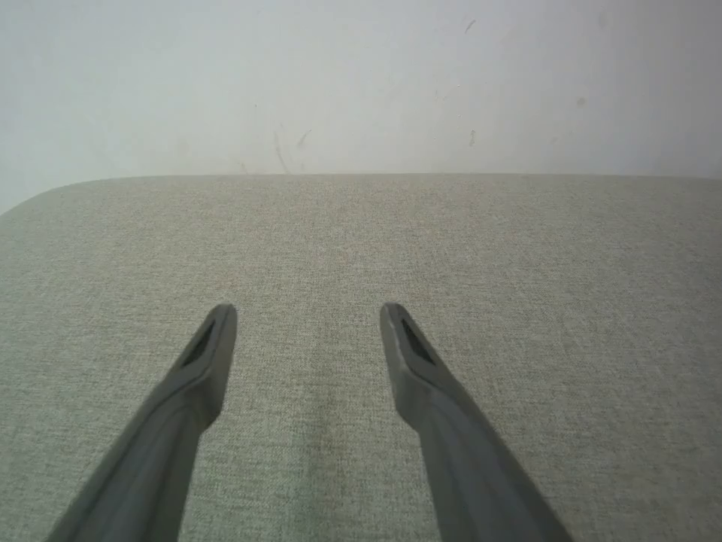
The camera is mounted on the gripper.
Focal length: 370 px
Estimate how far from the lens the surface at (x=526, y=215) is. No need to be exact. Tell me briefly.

The depth of the surface at (x=526, y=215) is 295 mm.

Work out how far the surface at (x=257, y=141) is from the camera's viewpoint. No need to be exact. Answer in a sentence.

The camera is separated from the surface at (x=257, y=141) by 512 mm.

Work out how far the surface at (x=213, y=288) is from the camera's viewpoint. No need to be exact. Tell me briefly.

The depth at the surface at (x=213, y=288) is 218 mm.

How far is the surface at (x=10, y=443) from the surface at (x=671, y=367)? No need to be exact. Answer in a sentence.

Measured point to point, the surface at (x=10, y=443) and the surface at (x=671, y=367) are 298 mm apart.

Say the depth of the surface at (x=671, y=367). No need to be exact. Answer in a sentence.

From the viewpoint of this photo, the surface at (x=671, y=367) is 181 mm away.

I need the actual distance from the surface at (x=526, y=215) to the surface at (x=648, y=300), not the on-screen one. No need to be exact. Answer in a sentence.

Measured in 3D, the distance from the surface at (x=526, y=215) to the surface at (x=648, y=300) is 103 mm.

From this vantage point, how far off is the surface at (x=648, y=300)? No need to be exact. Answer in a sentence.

The camera is separated from the surface at (x=648, y=300) by 216 mm.

